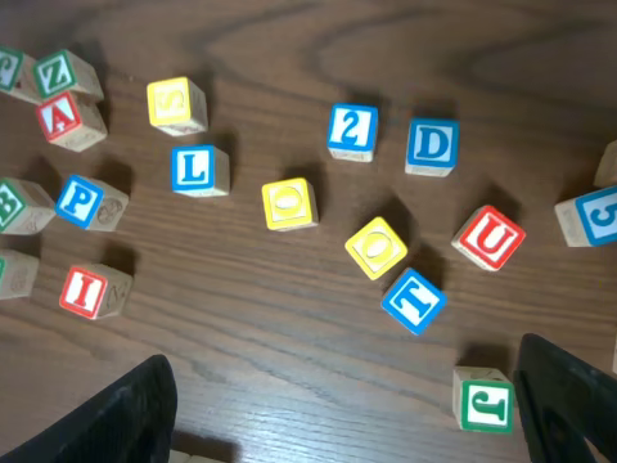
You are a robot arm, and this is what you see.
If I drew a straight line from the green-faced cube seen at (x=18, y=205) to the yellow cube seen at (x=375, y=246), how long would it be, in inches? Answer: Close to 10.1 in.
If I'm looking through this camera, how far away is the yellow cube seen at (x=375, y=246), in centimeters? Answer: I'd estimate 26.2 cm.
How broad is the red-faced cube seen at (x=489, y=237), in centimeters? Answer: 3.3 cm wide.
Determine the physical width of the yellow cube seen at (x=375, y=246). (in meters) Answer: Around 0.031 m, I'd say.
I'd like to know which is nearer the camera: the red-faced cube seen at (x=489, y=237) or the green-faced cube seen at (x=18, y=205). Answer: That would be the red-faced cube.
